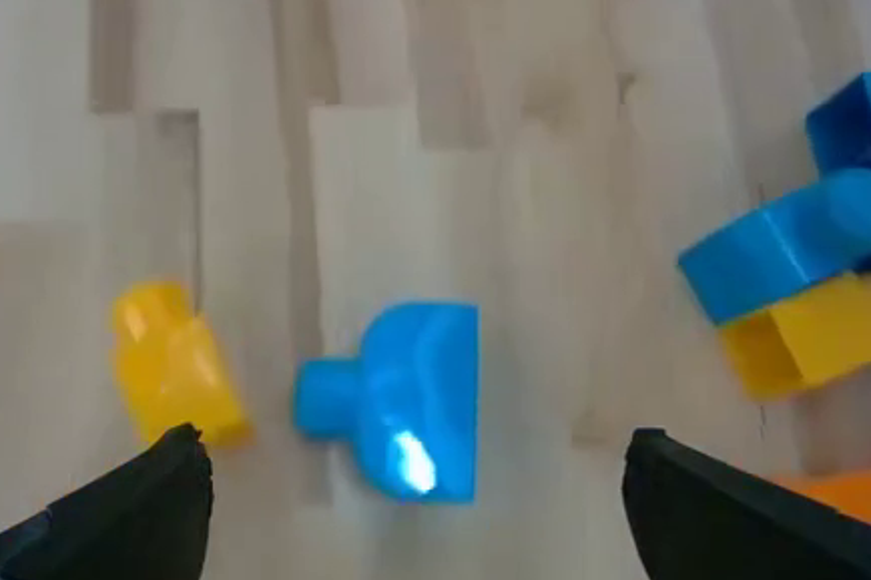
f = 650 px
- If a robot told to pick up whichever of the yellow block at x=827, y=330 or the small blue block at x=390, y=400 is on the left grabbed the wrong one, which did it grab?
- The yellow block
- To have a horizontal scan of the image reach the small blue block at x=390, y=400 before the yellow block at x=827, y=330, should it begin at the left or right edge?
- Left
